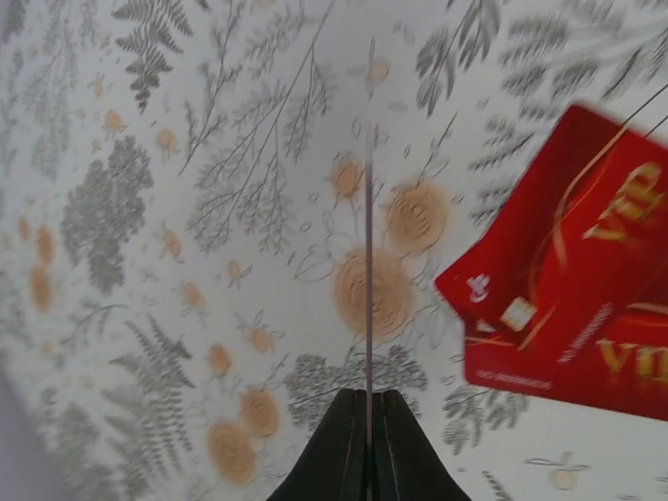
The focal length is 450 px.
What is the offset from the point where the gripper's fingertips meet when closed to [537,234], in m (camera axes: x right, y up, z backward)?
(0.066, 0.040, -0.065)

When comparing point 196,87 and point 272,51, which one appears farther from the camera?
point 196,87

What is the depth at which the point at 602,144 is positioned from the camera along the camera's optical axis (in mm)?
146

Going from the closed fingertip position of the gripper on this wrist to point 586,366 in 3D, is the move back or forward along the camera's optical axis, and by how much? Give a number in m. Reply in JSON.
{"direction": "forward", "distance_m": 0.060}

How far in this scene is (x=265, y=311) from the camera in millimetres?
245

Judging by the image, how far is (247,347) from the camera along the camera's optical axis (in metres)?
0.26

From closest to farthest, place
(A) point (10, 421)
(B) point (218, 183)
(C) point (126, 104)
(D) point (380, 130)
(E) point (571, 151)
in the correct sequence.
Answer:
(E) point (571, 151) < (D) point (380, 130) < (B) point (218, 183) < (C) point (126, 104) < (A) point (10, 421)

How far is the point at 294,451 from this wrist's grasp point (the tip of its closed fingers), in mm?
169

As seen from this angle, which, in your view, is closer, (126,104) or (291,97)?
(291,97)

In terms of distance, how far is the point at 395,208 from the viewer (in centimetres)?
19.5

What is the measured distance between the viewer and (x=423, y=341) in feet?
0.63

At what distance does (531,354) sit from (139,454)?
0.959 feet

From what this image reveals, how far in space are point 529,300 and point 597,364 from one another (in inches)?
1.24

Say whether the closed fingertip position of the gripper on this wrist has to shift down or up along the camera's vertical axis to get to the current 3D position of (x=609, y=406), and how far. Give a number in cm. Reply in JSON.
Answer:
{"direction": "down", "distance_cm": 2.1}

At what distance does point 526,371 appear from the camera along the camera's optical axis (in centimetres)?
16.8

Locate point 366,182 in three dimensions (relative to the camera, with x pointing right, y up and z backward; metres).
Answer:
(0.015, 0.030, -0.201)

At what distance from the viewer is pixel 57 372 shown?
393 mm

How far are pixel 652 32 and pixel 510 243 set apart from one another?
0.265 feet

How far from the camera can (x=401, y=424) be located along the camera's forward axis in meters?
0.07

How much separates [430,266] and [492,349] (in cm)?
4.1

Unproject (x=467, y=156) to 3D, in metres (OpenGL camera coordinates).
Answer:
(0.052, 0.037, -0.174)

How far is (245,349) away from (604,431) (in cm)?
17.9

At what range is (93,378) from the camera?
35.9cm

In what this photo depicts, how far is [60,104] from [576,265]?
0.36 meters

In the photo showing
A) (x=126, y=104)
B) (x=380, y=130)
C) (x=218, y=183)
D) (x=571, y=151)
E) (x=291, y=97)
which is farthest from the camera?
(x=126, y=104)

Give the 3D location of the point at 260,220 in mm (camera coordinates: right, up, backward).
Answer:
(-38, 16, -241)
